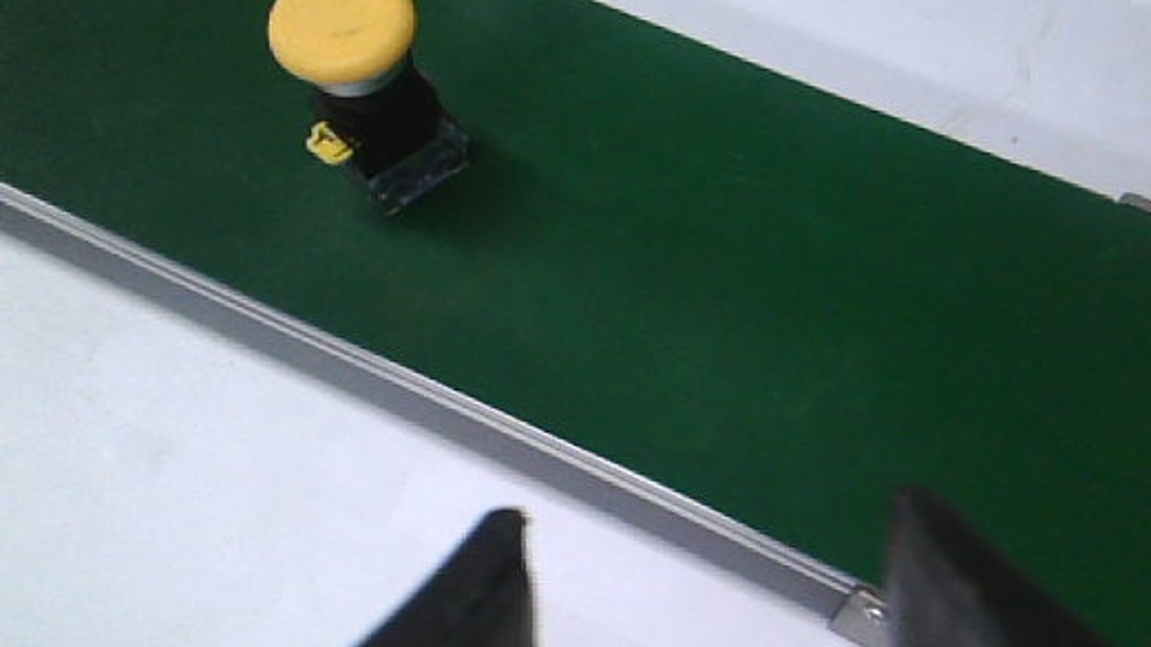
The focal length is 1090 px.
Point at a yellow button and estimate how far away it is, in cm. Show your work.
Location: (345, 18)
Edges: (268, 25), (414, 25)
Size in the image = 414 − 268 = 146 px
Real size ≈ 3.7 cm
Depth = focal length × real size ÷ size in the image = 1090 × 3.7 ÷ 146 = 27.6 cm
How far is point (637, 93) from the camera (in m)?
0.367
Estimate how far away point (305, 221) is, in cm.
34.6
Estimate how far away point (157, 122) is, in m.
0.361
